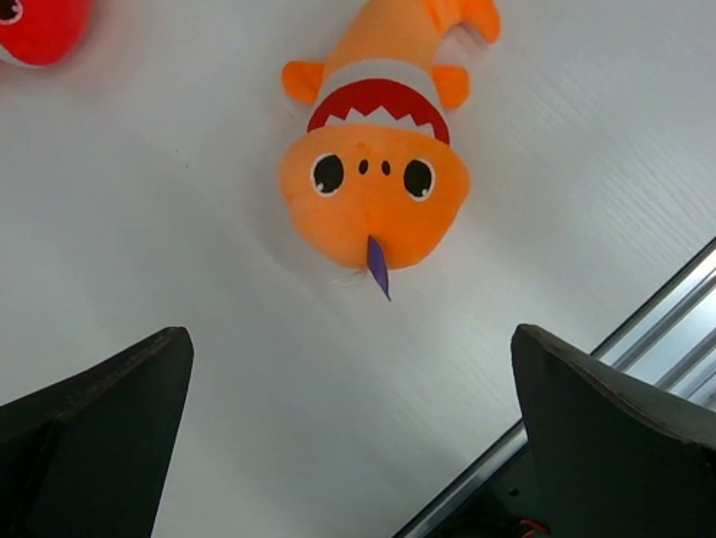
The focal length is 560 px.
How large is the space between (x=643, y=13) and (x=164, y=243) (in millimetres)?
382

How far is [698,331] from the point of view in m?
0.392

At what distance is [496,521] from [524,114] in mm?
287

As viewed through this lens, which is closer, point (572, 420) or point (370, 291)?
point (572, 420)

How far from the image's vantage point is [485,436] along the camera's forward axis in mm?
402

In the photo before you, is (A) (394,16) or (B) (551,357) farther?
(A) (394,16)

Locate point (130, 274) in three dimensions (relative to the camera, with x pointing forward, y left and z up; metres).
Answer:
(0.418, 0.172, -0.004)

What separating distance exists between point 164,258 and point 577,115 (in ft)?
1.038

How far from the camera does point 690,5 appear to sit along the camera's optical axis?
39.3cm

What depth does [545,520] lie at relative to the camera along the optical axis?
39.0 cm

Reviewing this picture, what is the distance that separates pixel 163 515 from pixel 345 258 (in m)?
0.251

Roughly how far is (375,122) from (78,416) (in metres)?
0.261

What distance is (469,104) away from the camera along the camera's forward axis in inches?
15.85

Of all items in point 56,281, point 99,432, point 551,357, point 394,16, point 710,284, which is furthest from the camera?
point 56,281

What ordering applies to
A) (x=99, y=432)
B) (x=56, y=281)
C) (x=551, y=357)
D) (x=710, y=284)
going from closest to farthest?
(x=99, y=432) → (x=551, y=357) → (x=710, y=284) → (x=56, y=281)

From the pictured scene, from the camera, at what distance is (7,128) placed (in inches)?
16.70

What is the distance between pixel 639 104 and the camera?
1.298 ft

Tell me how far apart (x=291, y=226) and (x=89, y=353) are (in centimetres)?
18.2

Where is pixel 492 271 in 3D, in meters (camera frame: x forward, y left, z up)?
(0.402, -0.095, -0.002)

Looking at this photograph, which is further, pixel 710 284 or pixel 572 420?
pixel 710 284

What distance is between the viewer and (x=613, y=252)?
1.302 feet

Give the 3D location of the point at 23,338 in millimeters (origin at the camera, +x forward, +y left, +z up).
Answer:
(424, 258, -54)

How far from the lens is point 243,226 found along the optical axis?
41.3 centimetres
